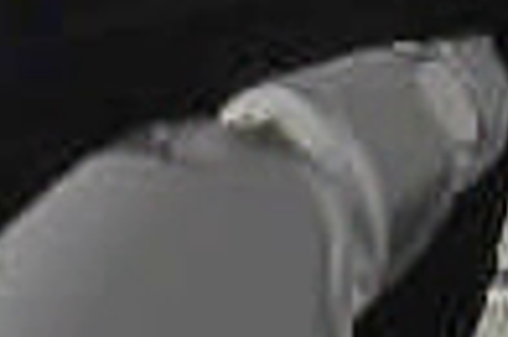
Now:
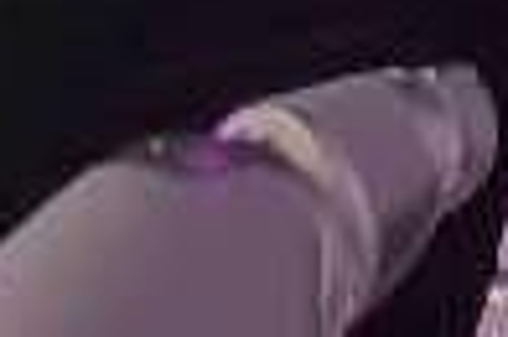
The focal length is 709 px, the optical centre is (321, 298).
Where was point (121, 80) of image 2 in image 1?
[99, 19]
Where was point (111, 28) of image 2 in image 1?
out of view
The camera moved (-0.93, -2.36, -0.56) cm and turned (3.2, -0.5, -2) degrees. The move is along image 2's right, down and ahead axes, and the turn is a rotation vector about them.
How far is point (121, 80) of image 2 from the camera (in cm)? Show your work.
Same point in image 1: (99, 19)
Lens distortion: too large to triangulate
Depth ≈ 91.7 cm
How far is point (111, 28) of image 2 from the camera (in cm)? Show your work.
Same point in image 1: out of view, so can't triangulate
Depth ≈ 96.9 cm
